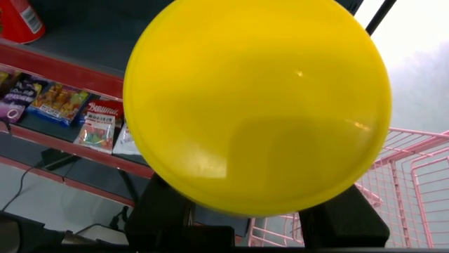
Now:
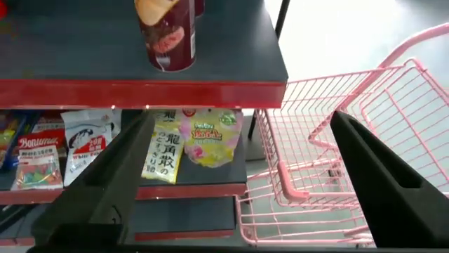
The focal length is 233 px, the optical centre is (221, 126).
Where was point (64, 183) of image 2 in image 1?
[113, 151]
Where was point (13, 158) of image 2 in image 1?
[81, 116]
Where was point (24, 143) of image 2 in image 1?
[92, 107]
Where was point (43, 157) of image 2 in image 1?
[103, 123]
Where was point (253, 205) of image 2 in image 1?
[268, 221]
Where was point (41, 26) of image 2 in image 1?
[136, 28]
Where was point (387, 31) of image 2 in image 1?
out of view
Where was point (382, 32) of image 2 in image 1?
out of view
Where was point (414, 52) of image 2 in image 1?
out of view
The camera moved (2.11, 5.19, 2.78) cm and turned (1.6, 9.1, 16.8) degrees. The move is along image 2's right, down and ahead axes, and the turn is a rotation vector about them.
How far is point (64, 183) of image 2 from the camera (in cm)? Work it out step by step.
Match in image 1: (113, 151)
Lens distortion: small
Corrected for the turn = (113, 151) rotated by (-1.6, -9.1, -16.8) degrees = (78, 199)
Shift in y = 199 − 183 = 16 px
Pixels from centre = 199 − 126 = 73 px
Depth = (focal length × move down − pixels from centre × move ahead) ÷ shift = (233 × 5.19 − 73 × 2.78) ÷ 16 = (1209.27 − 202.94) ÷ 16 = 1006.33 ÷ 16 = 62.9 cm
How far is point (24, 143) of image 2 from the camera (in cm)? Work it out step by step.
Match in image 1: (92, 107)
Lens distortion: small
Corrected for the turn = (92, 107) rotated by (-1.6, -9.1, -16.8) degrees = (40, 160)
Shift in y = 160 − 143 = 17 px
Pixels from centre = 160 − 126 = 34 px
Depth = (focal length × move down − pixels from centre × move ahead) ÷ shift = (233 × 5.19 − 34 × 2.78) ÷ 17 = (1209.27 − 94.52) ÷ 17 = 1114.75 ÷ 17 = 65.6 cm
